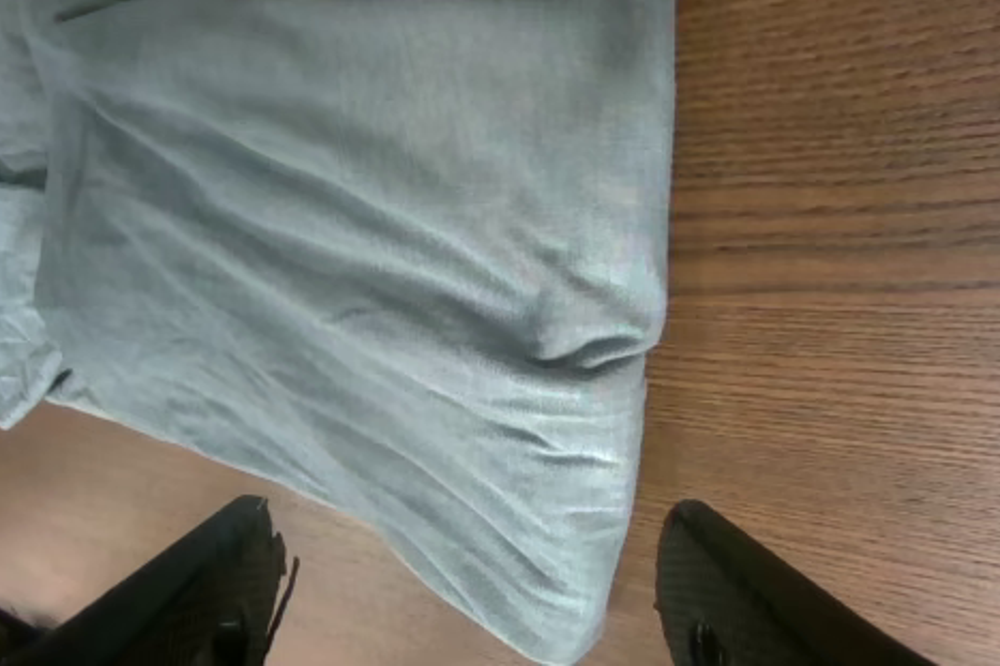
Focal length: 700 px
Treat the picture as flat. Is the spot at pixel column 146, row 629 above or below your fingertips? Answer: Below.
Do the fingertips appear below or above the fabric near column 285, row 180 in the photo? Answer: Below.
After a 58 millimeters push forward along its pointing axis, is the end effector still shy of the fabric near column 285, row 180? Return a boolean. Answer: True
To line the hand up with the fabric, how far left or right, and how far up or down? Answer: Left by 58 millimeters, up by 8 millimeters.
